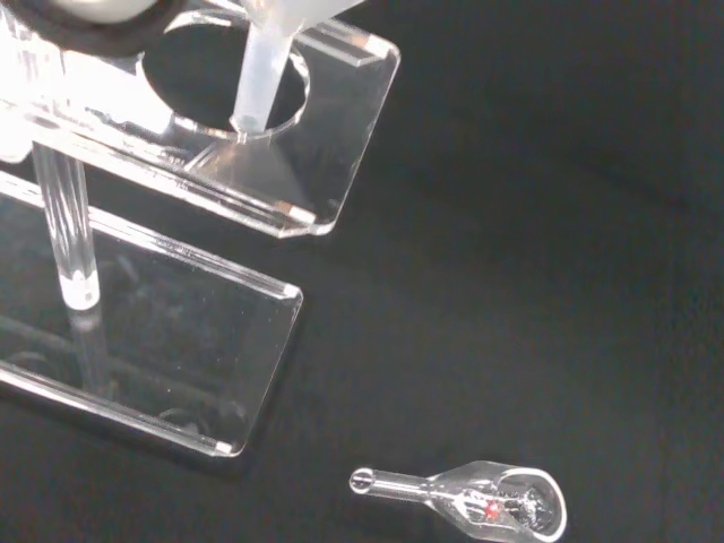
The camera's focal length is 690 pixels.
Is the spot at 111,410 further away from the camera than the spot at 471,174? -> No
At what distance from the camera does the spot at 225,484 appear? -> 31.9 cm
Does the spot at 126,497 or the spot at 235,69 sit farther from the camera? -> The spot at 235,69
